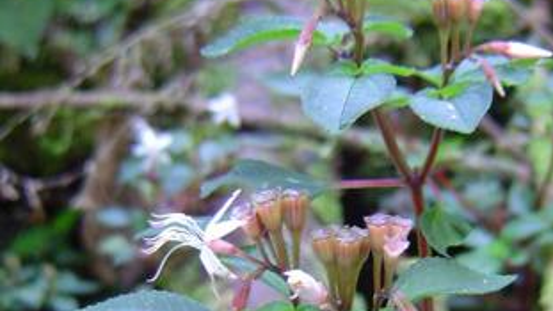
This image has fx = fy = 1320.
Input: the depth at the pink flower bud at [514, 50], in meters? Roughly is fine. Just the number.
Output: 0.50
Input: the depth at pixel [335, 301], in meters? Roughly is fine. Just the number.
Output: 0.46
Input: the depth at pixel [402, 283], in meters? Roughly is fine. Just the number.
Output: 0.47
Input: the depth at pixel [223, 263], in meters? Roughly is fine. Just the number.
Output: 0.49
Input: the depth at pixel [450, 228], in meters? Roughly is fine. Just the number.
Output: 0.50
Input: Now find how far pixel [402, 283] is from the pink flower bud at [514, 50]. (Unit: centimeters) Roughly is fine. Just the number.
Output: 10
